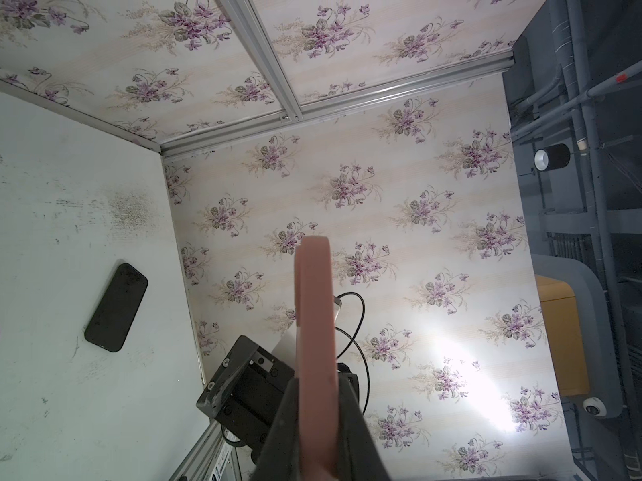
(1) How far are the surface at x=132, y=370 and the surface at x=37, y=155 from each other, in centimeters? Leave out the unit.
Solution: 39.5
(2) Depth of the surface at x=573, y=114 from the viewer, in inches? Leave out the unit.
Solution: 77.6
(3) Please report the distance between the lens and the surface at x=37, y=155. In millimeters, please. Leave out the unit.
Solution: 436
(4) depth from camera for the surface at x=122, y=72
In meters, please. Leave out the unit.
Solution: 0.495
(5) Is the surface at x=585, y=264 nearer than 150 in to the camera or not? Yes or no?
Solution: Yes.
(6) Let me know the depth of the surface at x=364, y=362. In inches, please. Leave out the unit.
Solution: 29.4
